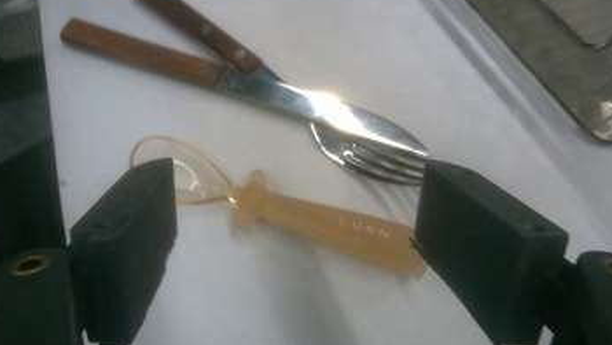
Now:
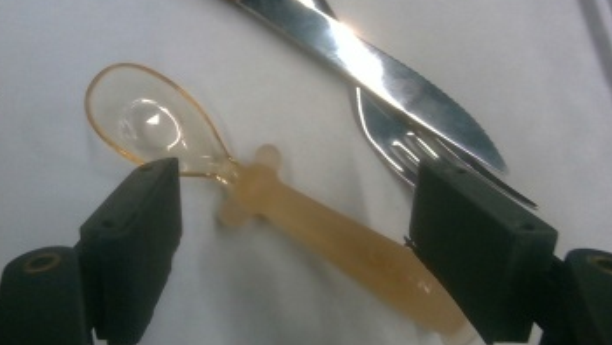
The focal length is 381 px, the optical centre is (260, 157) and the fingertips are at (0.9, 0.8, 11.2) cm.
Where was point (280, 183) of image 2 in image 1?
[270, 192]
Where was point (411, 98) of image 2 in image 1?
[349, 121]
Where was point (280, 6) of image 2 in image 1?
[246, 83]
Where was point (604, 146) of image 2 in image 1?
[498, 123]
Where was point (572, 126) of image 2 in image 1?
[471, 115]
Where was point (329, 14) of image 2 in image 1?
[280, 82]
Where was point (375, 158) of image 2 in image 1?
[334, 166]
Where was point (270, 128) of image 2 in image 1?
[255, 162]
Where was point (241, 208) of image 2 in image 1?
[245, 216]
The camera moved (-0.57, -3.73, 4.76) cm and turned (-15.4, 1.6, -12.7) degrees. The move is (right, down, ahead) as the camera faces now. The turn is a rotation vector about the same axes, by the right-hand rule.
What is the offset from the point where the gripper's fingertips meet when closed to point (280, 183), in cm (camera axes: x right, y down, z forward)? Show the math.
In image 1: (270, 192)
Lens distortion: small
With the camera's turn undone = (270, 192) rotated by (15.4, -1.6, 12.7) degrees = (263, 90)
Shift in y = 90 - 183 = -93 px
Pixels from centre = 90 - 157 = -67 px
Depth = (focal length × move down - pixels from centre × move ahead) / shift = (381 × (-3.73) - (-67) × 4.76) / (-93) = (-1421.13 - (-318.92)) / (-93) = -1102.21 / (-93) = 11.9 cm
Right of the camera = (x - centre x) × depth / focal length = (280 - 260) × 11.9 / 381 = 0.6 cm
Down from the camera = (y - centre y) × depth / focal length = (183 - 157) × 11.9 / 381 = 0.8 cm
From the fingertips = (right, down, depth) - fingertips = (0.6, 0.8, 11.9) - (0.9, 0.8, 11.2) = (-0.3, 0.0, 0.7) cm
Would closing now pinch that exact spot? maybe
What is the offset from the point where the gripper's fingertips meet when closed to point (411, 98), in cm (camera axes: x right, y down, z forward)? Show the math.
In image 1: (349, 121)
Lens distortion: small
With the camera's turn undone = (349, 121) rotated by (15.4, -1.6, 12.7) degrees = (360, 35)
Shift in y = 35 - 98 = -63 px
Pixels from centre = 35 - 157 = -122 px
Depth = (focal length × move down - pixels from centre × move ahead) / shift = (381 × (-3.73) - (-122) × 4.76) / (-63) = (-1421.13 - (-580.72)) / (-63) = -840.41 / (-63) = 13.3 cm
Right of the camera = (x - centre x) × depth / focal length = (411 - 260) × 13.3 / 381 = 5.3 cm
Down from the camera = (y - centre y) × depth / focal length = (98 - 157) × 13.3 / 381 = -2.1 cm
From the fingertips = (right, down, depth) - fingertips = (5.3, -2.1, 13.3) - (0.9, 0.8, 11.2) = (4.4, -2.9, 2.1) cm
Would closing now pinch that exact spot? no
